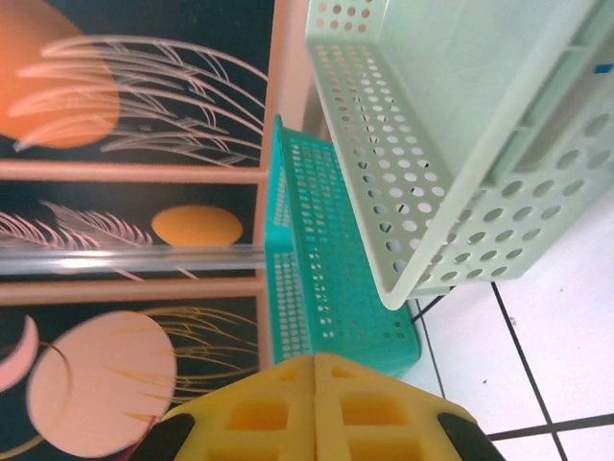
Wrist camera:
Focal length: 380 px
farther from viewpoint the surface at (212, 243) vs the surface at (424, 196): the surface at (212, 243)
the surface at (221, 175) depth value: 65.1 cm
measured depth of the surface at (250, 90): 51.3 cm
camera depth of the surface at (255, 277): 85.8 cm
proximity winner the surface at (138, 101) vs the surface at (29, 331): the surface at (138, 101)
